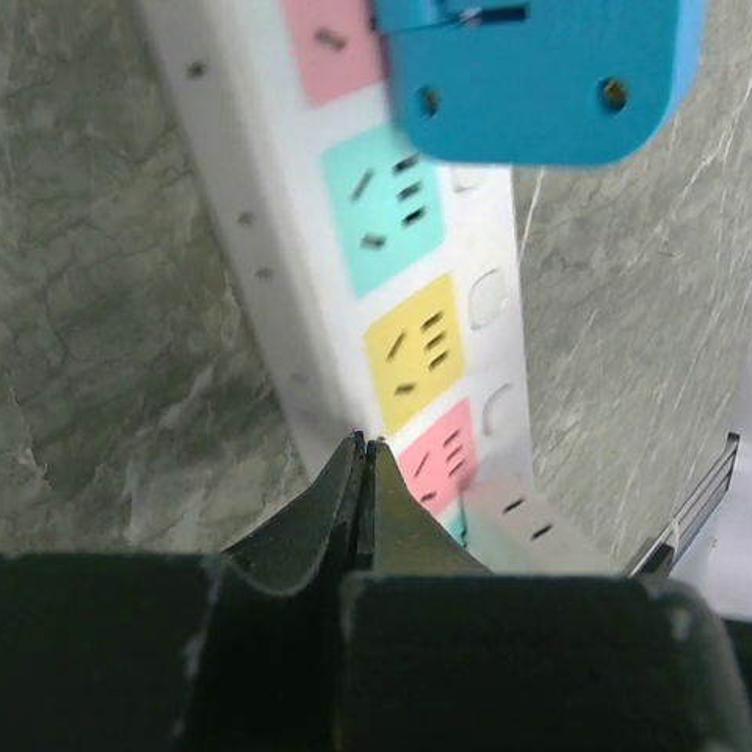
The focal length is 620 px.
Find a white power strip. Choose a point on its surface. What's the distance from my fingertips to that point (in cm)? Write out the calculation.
Where the fingertips would meet: pixel (368, 453), depth ≈ 14.9 cm
White power strip: pixel (372, 254), depth ≈ 14.1 cm
Forward = object depth - fingertip depth = 14.1 - 14.9 = -0.8 cm
Right of the fingertips ≈ 0.1 cm
Down from the fingertips ≈ -4.6 cm
Distance = √(forward² + right² + down²) = √((-0.8)² + 0.1² + (-4.6)²) = 4.7 cm
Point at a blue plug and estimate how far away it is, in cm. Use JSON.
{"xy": [500, 82], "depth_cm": 11.6}
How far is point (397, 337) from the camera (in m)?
0.15
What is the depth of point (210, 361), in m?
0.15
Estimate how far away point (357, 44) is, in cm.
12.3
